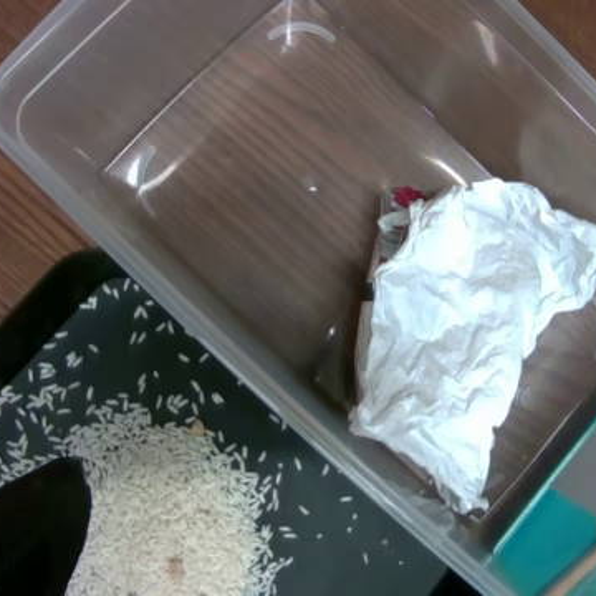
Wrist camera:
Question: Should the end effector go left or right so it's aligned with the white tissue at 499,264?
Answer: Looks like right.

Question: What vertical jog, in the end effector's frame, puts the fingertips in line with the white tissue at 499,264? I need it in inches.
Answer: Move 1.3 inches down.

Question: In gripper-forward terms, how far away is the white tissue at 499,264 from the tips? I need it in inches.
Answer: Something like 7.3 inches.

